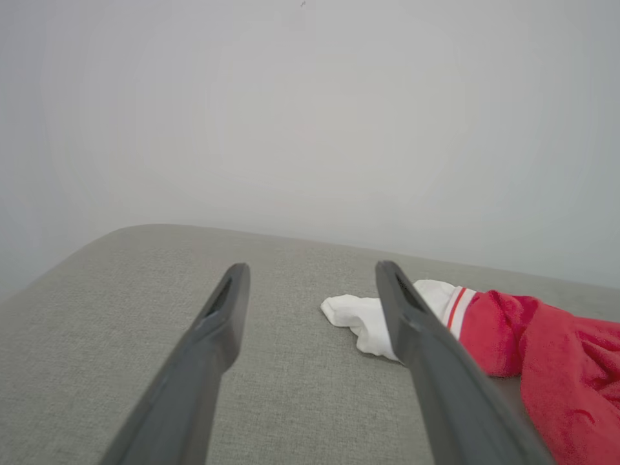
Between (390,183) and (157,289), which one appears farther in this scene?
(390,183)

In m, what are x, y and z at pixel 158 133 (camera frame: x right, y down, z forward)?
(-0.283, -0.186, 0.600)

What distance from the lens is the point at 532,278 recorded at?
0.462 metres

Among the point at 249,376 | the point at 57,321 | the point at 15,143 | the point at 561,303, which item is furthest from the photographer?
the point at 15,143

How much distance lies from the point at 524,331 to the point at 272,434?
0.219 meters

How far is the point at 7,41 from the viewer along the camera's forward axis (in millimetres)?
562

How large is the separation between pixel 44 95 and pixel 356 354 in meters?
0.728

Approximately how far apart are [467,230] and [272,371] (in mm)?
534

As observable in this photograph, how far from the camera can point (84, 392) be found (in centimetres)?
22.5

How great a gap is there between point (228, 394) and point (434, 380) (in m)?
0.210

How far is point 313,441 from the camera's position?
0.206 m

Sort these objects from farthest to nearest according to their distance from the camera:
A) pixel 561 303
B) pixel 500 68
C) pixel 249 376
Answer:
pixel 500 68, pixel 561 303, pixel 249 376

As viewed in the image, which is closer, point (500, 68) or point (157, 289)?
point (157, 289)

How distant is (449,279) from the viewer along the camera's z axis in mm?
424

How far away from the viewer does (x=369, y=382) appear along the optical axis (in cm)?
25.1

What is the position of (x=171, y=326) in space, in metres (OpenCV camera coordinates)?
(-0.128, 0.087, 0.289)

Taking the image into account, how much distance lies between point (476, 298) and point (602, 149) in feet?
1.686

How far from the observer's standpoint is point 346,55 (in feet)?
1.745

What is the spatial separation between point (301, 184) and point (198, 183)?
0.672 feet

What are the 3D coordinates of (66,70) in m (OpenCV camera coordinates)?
(-0.443, -0.295, 0.574)

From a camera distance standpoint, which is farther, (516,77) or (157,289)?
(516,77)

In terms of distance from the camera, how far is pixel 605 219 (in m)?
0.611

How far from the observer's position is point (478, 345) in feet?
0.868
